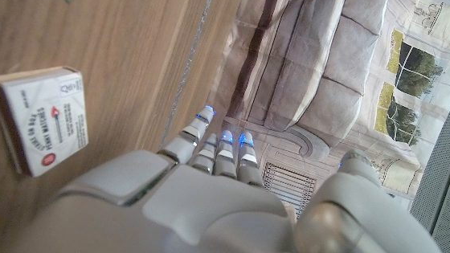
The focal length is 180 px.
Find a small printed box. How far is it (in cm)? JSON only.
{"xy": [44, 115], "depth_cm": 9.7}
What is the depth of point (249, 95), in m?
0.535
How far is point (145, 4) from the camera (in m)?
0.158
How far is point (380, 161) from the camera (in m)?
0.621
